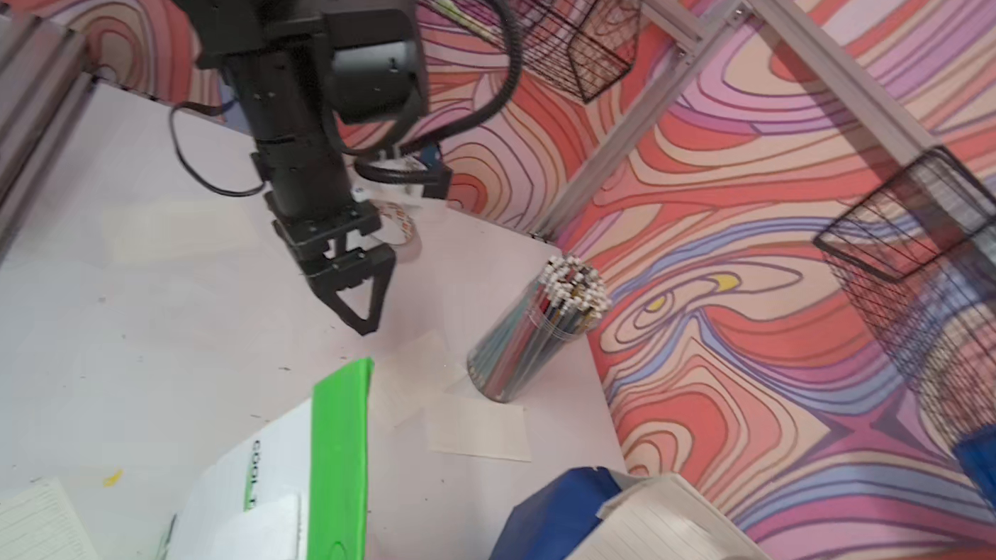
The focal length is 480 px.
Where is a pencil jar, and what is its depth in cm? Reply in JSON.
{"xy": [561, 303], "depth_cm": 49.7}
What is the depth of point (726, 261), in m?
0.634
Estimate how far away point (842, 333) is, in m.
0.510
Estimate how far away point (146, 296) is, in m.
0.452
